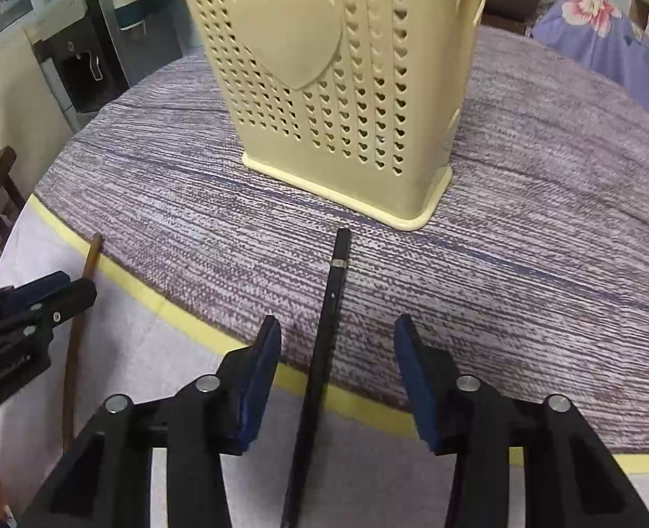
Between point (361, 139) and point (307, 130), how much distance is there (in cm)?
3.1

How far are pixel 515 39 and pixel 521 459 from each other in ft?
1.663

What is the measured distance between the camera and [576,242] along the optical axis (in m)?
0.146

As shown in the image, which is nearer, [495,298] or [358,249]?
[495,298]

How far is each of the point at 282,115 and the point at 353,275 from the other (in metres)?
0.090

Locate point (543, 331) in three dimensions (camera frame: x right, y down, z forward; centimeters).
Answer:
(10.4, 3.5, 12.5)

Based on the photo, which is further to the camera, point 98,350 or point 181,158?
point 181,158

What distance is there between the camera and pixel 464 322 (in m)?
0.135

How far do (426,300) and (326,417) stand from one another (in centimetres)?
6.9

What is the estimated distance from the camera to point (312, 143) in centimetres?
15.5

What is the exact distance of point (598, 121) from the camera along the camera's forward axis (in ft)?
0.667

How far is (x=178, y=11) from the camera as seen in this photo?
2.142 feet

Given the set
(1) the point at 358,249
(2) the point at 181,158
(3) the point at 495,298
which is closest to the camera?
(3) the point at 495,298

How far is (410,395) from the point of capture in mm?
90

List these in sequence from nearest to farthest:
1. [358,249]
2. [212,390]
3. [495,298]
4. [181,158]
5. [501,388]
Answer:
[212,390]
[501,388]
[495,298]
[358,249]
[181,158]

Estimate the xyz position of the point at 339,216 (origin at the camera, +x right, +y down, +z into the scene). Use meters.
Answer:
(0.008, -0.026, 0.175)

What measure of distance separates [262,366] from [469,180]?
0.529 ft

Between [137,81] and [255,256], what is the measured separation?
33.95 inches

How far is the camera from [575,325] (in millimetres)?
122

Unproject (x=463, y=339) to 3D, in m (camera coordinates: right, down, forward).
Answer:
(0.062, 0.034, 0.131)

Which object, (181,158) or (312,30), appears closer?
(312,30)

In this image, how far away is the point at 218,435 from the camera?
0.216 ft

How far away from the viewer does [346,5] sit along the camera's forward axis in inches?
3.18
